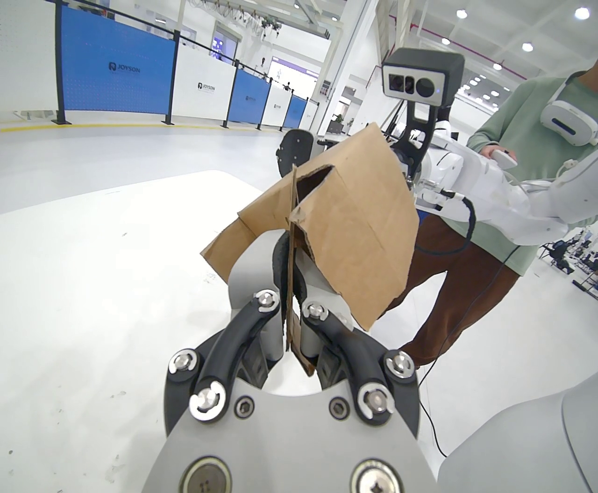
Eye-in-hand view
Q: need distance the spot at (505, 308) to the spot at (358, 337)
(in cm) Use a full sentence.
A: The distance separating the spot at (505, 308) and the spot at (358, 337) is roughly 347 centimetres.
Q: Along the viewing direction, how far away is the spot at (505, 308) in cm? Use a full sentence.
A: Relative to the camera, the spot at (505, 308) sits at a depth of 244 centimetres.
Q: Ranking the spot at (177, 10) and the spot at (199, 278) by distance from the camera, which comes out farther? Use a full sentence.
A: Depth comparison of the spot at (177, 10) and the spot at (199, 278): the farther is the spot at (177, 10).
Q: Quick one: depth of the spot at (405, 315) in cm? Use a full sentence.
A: The distance between the camera and the spot at (405, 315) comes out to 160 centimetres.
